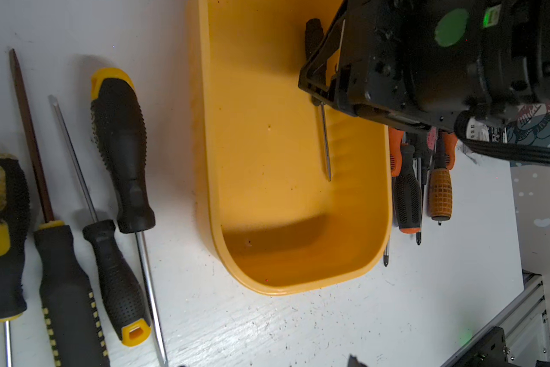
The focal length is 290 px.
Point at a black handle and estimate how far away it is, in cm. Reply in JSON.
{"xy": [123, 299], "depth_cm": 17.7}
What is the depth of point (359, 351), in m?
0.31
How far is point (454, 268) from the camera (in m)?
0.42
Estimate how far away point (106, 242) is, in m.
0.18
